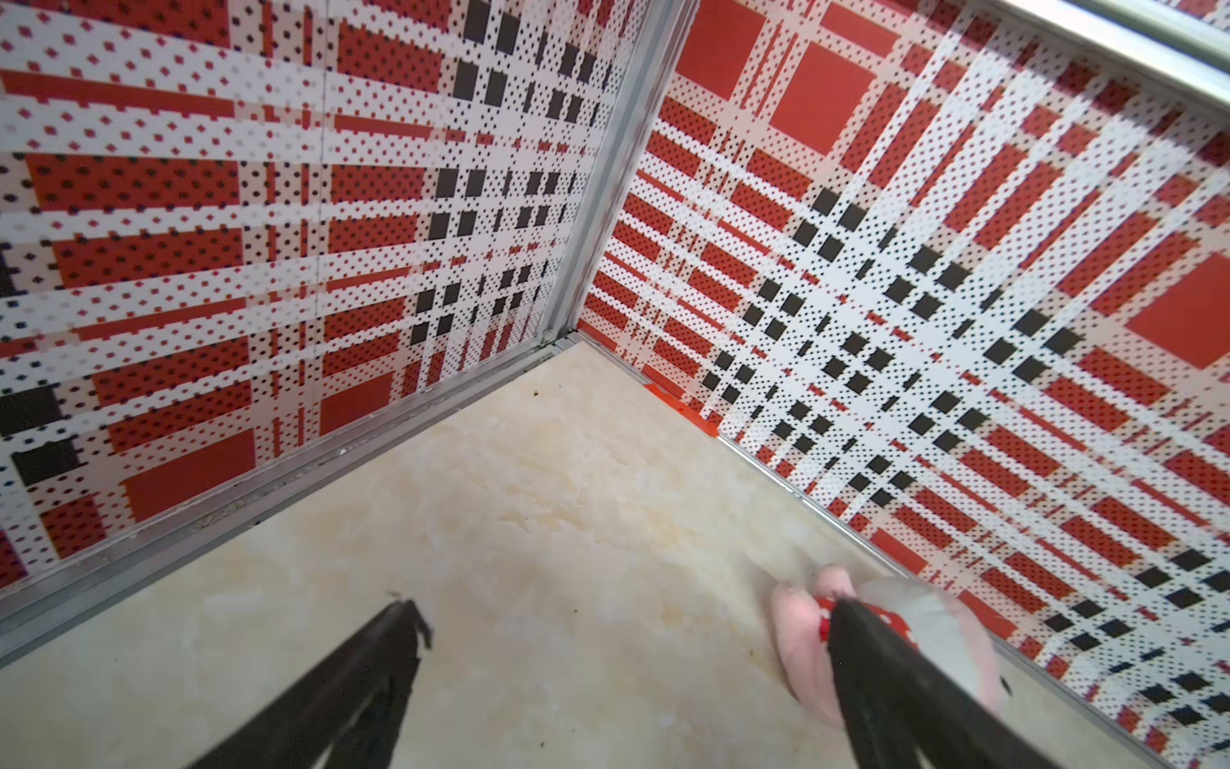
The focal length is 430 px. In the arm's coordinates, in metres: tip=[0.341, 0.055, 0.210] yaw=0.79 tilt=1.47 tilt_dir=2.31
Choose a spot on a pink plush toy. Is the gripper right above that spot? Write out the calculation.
Pink plush toy: pixel (937, 623)
Where the gripper would land: below the image
Offset right in the image ≈ 0.322 m
Offset up in the image ≈ 0.132 m
Image right, in the arm's axes = (cos(yaw), sin(yaw)) = (cos(0.79), sin(0.79)) = (0.704, 0.710)
Image up, in the arm's axes = (-sin(yaw), cos(yaw)) = (-0.710, 0.704)
Move = offset right × image right + offset up × image up = 0.322 × (0.704, 0.710) + 0.132 × (-0.710, 0.704) = (0.133, 0.322) m
Goal = tip + move = (0.341, 0.055) + (0.133, 0.322) = (0.474, 0.377) m
Distance to move = √(0.133² + 0.322²) = 0.348 m
Lined up (within 0.02 m)? 0.348 ≥ 0.02, so no
